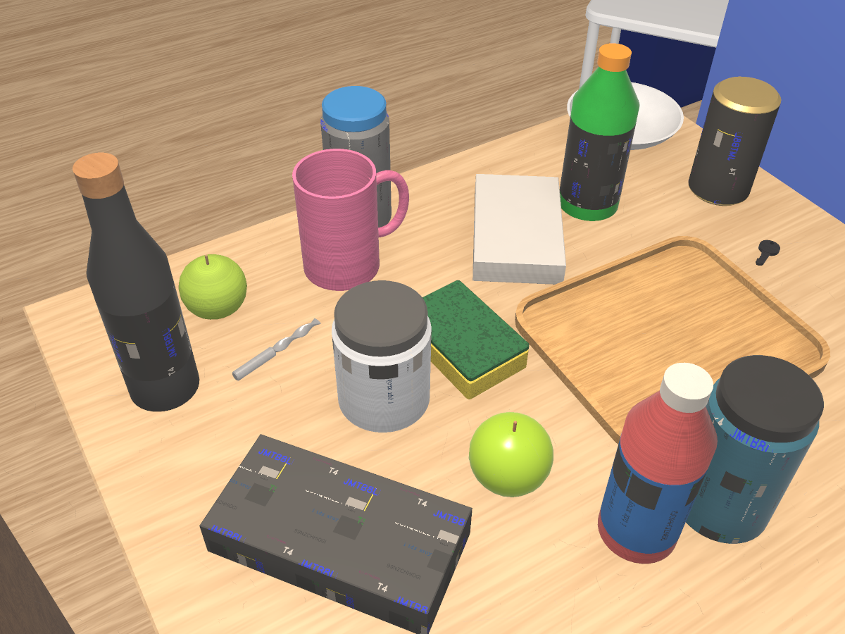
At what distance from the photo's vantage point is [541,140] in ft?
3.36

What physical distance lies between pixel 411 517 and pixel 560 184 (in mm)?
442

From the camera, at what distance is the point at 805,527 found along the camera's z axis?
2.172ft

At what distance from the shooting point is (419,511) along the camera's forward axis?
0.63 metres

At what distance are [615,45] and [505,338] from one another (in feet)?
1.00

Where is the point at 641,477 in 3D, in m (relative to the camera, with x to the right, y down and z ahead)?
(0.144, 0.106, 0.574)

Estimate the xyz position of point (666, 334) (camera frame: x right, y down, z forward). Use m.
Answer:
(0.224, 0.016, 0.800)

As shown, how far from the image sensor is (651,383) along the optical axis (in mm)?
758

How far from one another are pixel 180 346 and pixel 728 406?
42.1cm

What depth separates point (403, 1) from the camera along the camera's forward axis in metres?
3.22

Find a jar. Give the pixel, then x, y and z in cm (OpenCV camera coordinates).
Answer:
[754, 445], at (21.6, 8.4, 56.6)

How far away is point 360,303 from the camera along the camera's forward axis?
26.55 inches

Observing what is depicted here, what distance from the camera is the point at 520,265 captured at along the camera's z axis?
0.83 m

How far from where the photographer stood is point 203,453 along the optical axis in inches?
27.80

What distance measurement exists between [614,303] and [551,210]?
124 millimetres

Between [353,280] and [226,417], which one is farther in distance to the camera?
[353,280]

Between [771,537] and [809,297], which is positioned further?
[809,297]

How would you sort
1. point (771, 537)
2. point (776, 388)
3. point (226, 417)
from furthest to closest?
point (226, 417)
point (771, 537)
point (776, 388)
